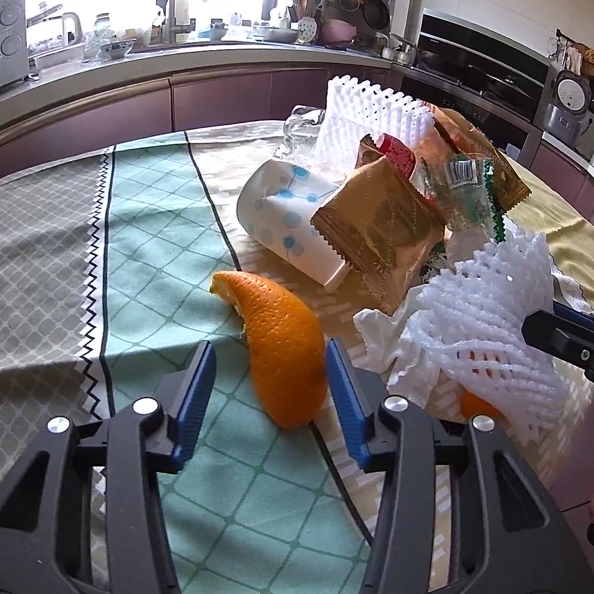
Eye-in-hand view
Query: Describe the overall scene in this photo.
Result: A black gripper with blue-tipped fingers reaches over a cloth-covered table in a kitchen. A piece of orange peel lies between the fingers, beside a pile of litter that includes wrappers, a paper cup and white foam netting. Behind the table are a curved counter with pinkish cabinets and a window.
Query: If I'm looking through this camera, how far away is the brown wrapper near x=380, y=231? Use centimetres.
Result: It's about 14.7cm away.
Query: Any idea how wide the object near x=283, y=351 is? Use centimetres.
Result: roughly 3.4cm
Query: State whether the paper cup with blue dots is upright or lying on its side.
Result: The cup is lying on its side.
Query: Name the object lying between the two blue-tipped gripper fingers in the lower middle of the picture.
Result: A piece of orange peel
